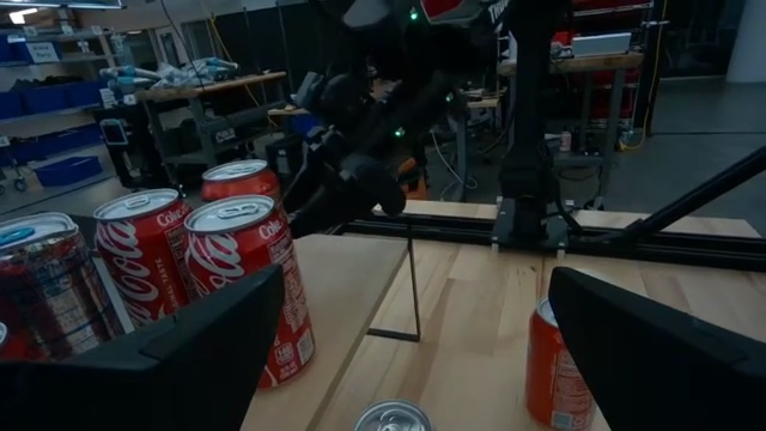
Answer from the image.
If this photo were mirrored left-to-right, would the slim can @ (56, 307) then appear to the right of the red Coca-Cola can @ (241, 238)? yes
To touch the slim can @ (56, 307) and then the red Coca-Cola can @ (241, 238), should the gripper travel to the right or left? right
